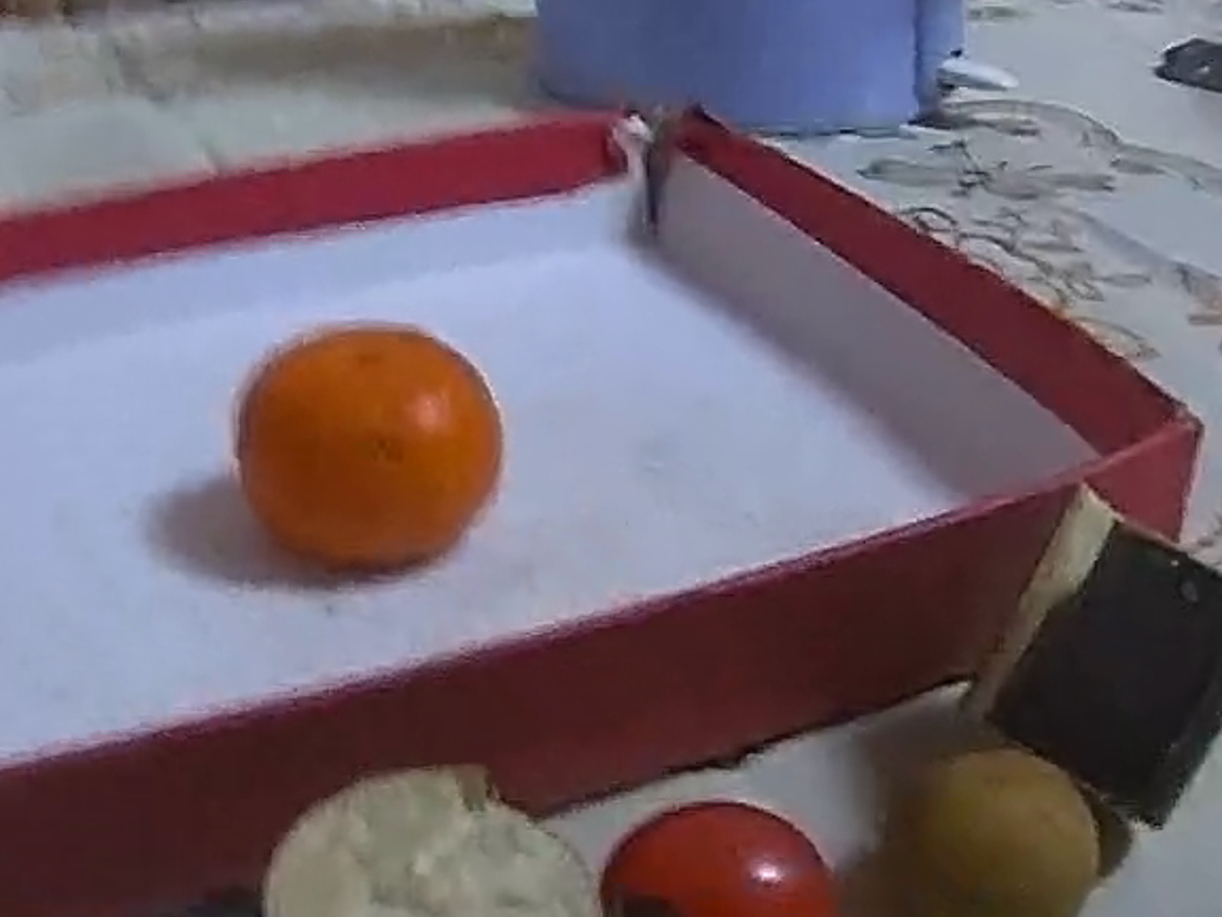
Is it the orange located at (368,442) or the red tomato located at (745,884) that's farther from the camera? the orange
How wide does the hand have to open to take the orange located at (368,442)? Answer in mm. approx. 44 millimeters
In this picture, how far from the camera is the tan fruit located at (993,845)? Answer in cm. approx. 17.8 centimeters
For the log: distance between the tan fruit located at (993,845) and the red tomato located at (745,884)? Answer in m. approx. 0.031 meters
